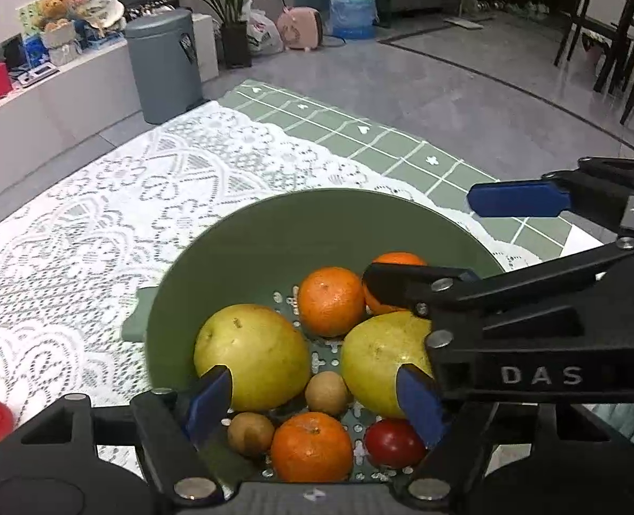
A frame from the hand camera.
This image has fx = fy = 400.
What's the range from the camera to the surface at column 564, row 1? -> 368.0 centimeters
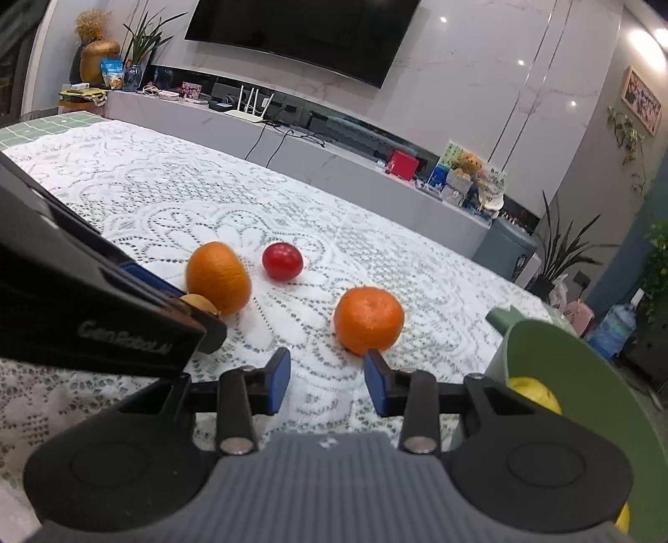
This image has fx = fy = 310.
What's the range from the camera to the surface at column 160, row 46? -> 141.2 centimeters
